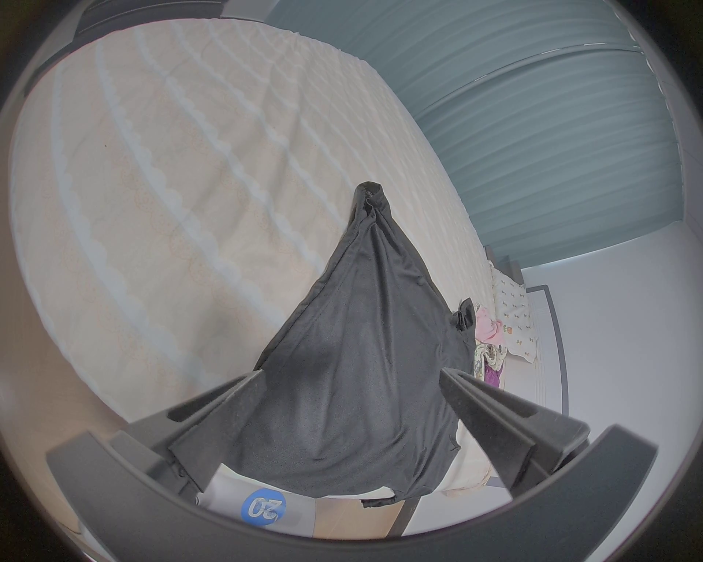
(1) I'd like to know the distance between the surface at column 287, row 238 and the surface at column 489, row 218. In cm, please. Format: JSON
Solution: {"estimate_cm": 179.1}
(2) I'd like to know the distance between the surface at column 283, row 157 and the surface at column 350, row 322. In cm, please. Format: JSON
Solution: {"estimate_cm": 21.7}
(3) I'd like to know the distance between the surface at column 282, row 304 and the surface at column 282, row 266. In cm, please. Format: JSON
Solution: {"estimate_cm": 3.8}
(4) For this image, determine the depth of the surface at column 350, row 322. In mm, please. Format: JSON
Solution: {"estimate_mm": 220}
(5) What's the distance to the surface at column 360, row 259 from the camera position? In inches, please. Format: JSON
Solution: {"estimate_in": 10.1}
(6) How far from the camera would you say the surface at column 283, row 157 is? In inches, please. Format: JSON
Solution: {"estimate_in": 8.0}
